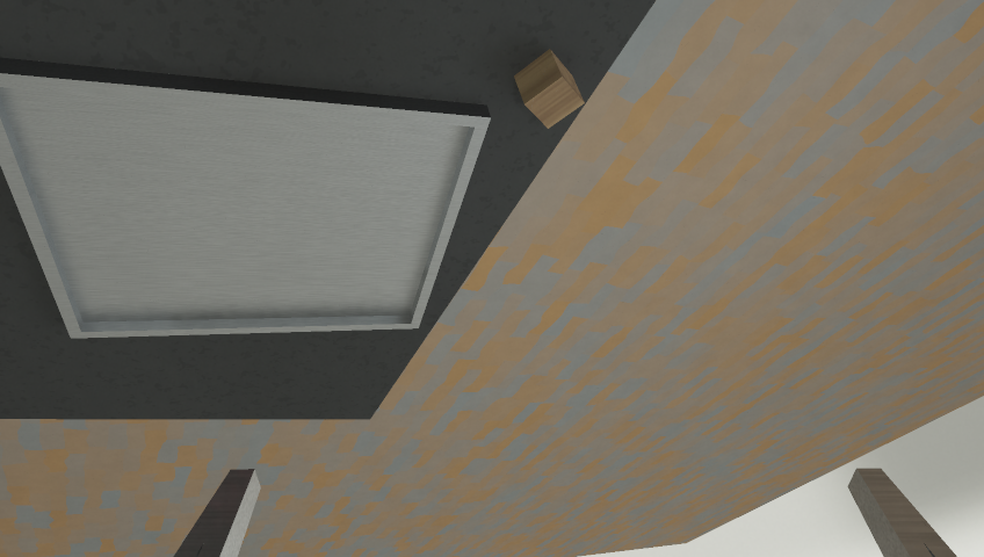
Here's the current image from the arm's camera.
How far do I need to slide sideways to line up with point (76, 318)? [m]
It's 0.29 m to the left.

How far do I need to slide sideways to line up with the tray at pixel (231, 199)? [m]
It's 0.17 m to the left.

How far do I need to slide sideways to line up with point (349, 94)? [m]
It's 0.09 m to the left.

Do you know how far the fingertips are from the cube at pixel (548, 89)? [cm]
I estimate 27 cm.

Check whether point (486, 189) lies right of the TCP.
no

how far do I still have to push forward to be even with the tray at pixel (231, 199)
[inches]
11 in.

